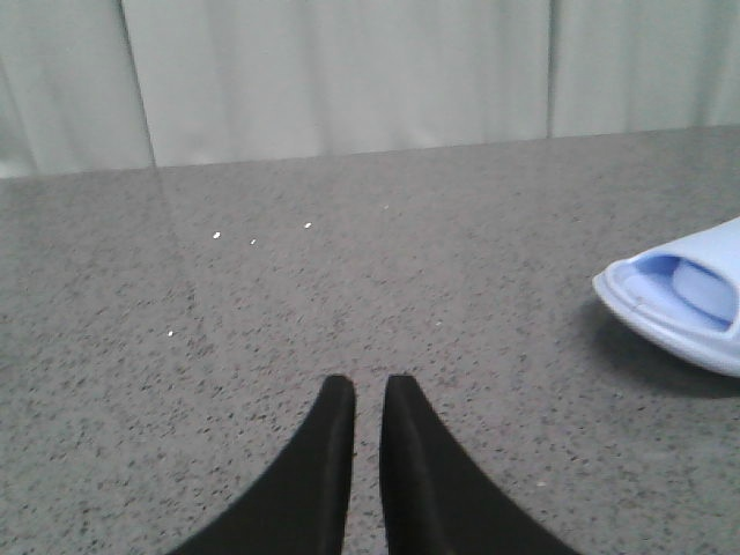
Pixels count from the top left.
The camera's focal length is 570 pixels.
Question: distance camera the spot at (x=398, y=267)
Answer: I'd say 39.4 centimeters.

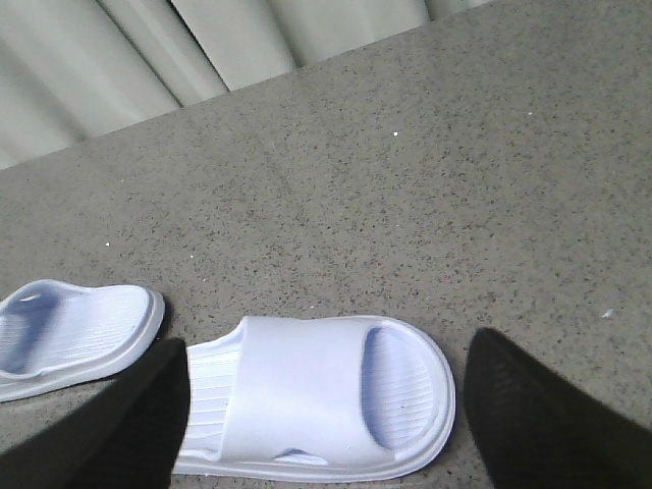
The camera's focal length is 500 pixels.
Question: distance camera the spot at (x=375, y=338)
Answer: I'd say 31.7 centimeters.

